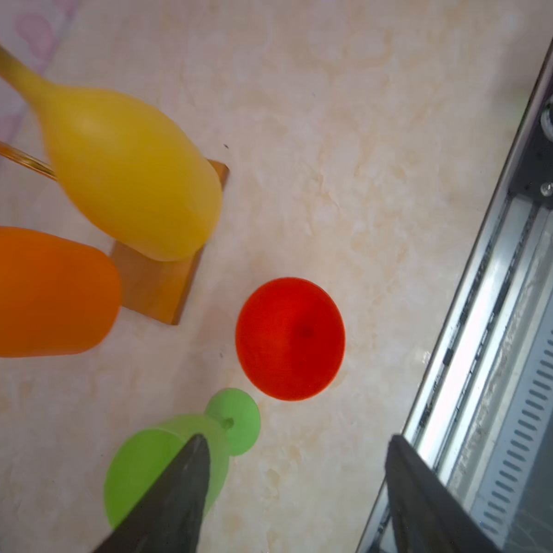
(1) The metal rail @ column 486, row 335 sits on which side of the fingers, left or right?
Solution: Right.
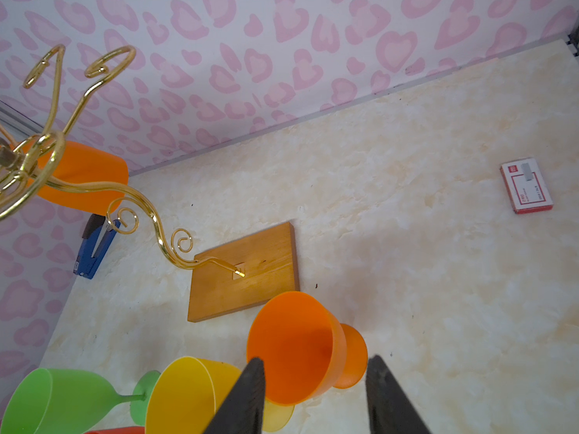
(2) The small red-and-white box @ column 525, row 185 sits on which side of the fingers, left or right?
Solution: Right.
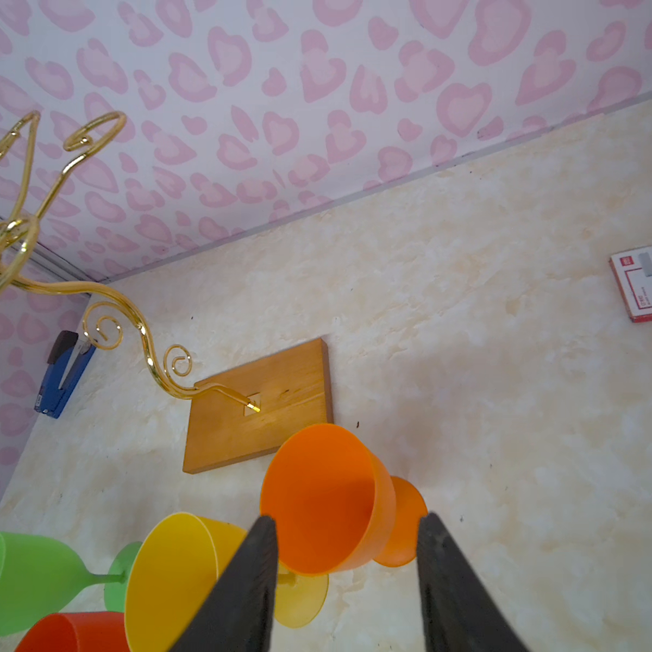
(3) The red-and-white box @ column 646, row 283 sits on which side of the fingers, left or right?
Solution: Right.
